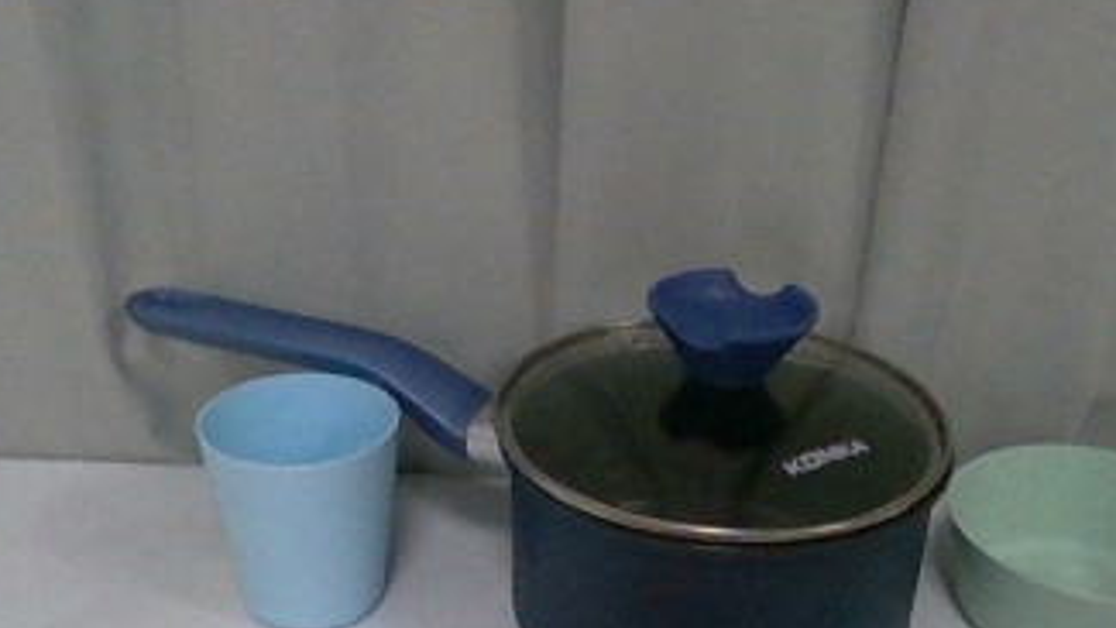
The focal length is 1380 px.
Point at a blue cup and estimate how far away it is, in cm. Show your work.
Pixel: (300, 430)
Opposite edges: (218, 502), (393, 502)
Size in pixels = 393 − 218 = 175 px
Real size ≈ 6.7 cm
Depth = focal length × real size / size in pixels = 1380 × 6.7 / 175 = 52.8 cm
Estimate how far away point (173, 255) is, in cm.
58.4
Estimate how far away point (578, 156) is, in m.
0.537
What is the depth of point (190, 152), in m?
0.551
